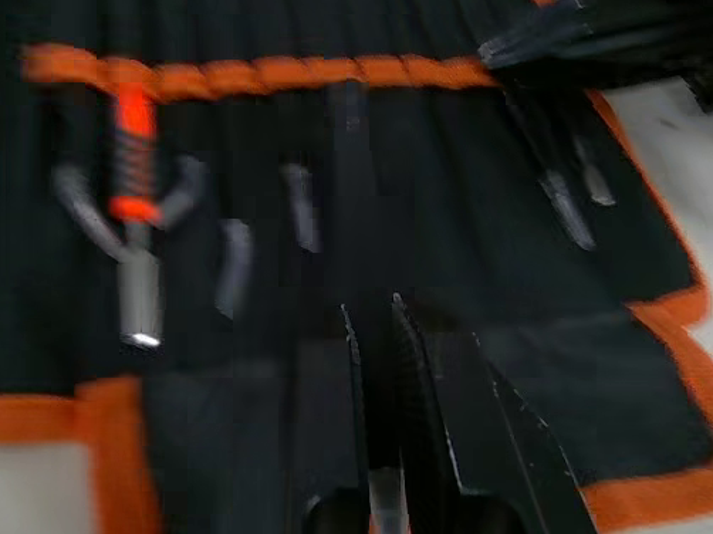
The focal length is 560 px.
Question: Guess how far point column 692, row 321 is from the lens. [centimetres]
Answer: 16.9

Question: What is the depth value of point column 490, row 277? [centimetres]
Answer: 15.3

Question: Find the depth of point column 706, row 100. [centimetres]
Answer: 19.4

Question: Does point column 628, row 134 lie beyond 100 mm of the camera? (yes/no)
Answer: yes

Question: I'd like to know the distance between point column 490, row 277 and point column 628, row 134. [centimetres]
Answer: 9.4

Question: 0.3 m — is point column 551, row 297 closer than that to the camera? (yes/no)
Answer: yes

